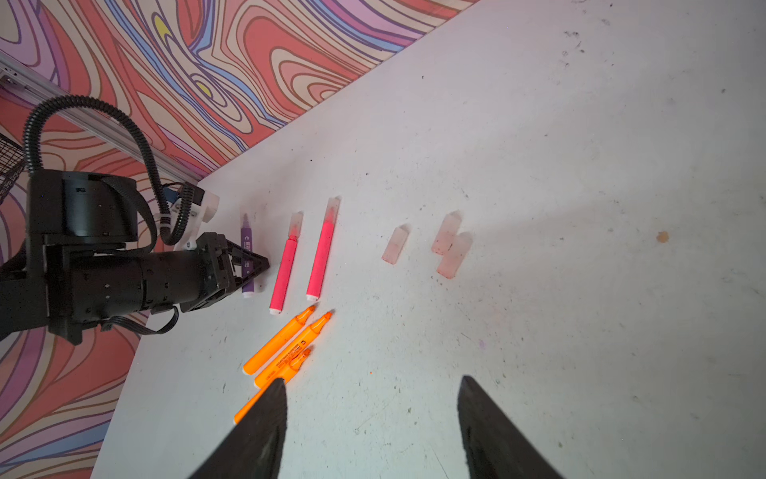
Would the orange pen @ (283, 336) remain out of reach after the fingertips travel 8 inches straight toward it? (yes/no) Yes
The pink-red pen @ (328, 228) right of hand? (yes/no) No
Measured directly from the gripper's fingertips, is the purple pen @ (245, 270) at most 20 inches away? (yes/no) Yes
